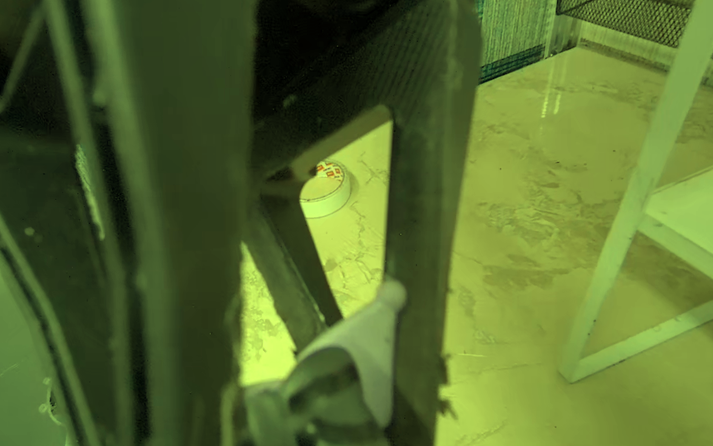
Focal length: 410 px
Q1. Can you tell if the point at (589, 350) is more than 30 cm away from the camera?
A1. yes

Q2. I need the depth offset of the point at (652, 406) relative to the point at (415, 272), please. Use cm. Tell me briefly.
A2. by 27.3 cm

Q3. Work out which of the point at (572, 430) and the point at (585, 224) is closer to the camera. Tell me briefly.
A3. the point at (572, 430)

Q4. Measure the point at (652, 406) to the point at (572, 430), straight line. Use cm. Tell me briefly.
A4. I'd say 5.9 cm.

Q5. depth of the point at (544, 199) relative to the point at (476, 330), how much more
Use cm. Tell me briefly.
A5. It's 11.4 cm farther away.

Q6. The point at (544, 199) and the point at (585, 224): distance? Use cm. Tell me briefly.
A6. It's about 4.9 cm.

